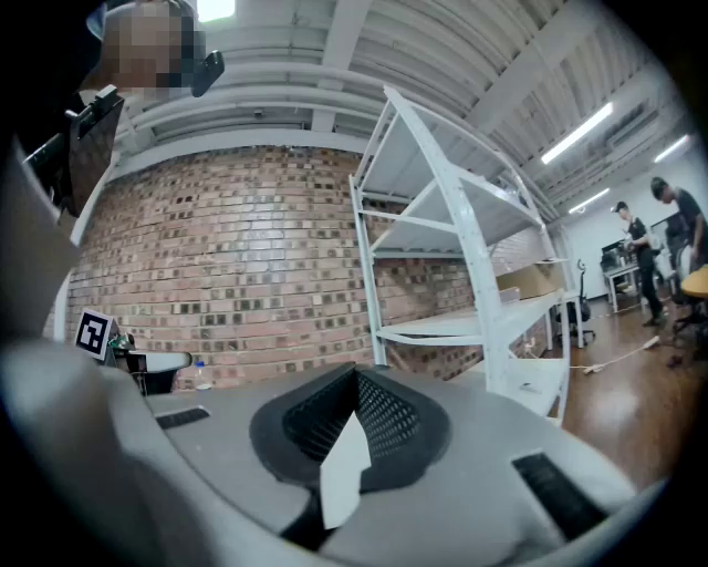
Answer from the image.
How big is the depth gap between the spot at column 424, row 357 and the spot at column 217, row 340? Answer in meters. About 0.305m.
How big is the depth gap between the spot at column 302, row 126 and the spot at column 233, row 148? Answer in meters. About 0.375m.
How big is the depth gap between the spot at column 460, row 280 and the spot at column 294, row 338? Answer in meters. About 0.457m.
